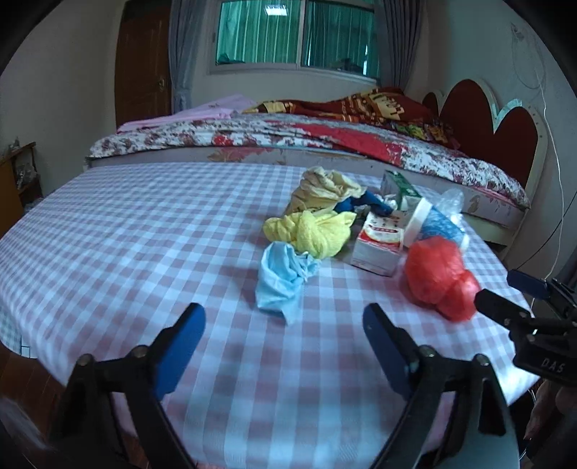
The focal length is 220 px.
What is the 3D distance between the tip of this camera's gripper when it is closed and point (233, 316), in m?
0.067

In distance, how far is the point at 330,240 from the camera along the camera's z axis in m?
0.217

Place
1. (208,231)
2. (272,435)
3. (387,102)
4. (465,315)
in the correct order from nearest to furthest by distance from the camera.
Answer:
(272,435)
(465,315)
(208,231)
(387,102)

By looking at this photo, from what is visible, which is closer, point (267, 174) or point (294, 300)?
point (294, 300)

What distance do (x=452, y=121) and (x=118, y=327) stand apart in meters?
1.907

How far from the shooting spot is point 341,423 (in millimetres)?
107

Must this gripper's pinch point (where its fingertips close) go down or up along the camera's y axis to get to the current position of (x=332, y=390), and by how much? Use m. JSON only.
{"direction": "down", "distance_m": 0.066}

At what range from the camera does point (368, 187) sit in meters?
0.441

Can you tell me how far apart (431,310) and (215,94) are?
2.193 meters

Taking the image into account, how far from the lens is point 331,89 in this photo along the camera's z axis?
1.550 metres

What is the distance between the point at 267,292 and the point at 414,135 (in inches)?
55.98

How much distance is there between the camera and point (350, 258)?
0.245m

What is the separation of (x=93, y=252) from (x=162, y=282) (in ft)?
0.461

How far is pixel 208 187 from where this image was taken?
0.394 m

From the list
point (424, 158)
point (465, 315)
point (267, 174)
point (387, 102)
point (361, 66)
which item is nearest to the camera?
point (465, 315)

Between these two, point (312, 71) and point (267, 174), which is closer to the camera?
point (267, 174)

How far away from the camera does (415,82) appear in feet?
4.358

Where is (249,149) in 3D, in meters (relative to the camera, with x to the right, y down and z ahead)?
(-0.087, -0.263, 0.560)

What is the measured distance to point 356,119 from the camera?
117.5 cm

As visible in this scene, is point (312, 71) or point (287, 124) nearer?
point (287, 124)

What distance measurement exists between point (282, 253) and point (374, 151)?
518 millimetres

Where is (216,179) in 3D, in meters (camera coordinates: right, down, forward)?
(-0.134, -0.138, 0.428)

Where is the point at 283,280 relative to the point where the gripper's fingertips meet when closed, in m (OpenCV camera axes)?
(0.002, -0.007, 0.048)

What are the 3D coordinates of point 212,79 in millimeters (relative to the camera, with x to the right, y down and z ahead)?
(-636, -1546, 1554)

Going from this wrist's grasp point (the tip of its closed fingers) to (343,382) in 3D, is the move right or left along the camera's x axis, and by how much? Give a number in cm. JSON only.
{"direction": "right", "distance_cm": 4.5}

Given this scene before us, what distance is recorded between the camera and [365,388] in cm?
12.7

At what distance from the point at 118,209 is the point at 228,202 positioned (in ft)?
0.694
